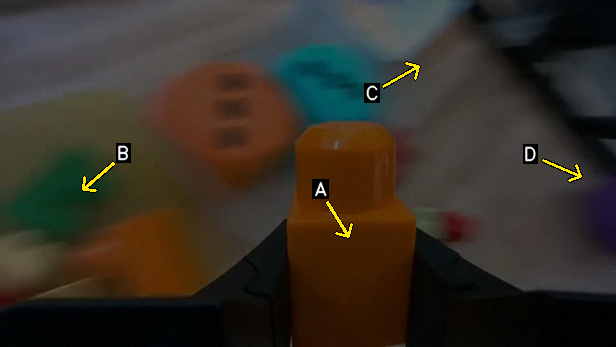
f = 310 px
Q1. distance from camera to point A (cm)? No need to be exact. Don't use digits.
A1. eight centimetres

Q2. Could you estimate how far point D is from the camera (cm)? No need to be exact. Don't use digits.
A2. forty-nine centimetres

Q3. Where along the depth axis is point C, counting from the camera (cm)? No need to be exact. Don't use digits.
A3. forty-four centimetres

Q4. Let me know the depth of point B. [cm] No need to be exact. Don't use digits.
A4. twenty-one centimetres

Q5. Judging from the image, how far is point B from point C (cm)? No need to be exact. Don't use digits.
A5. forty-two centimetres

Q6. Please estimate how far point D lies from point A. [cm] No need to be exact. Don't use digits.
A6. sixty centimetres

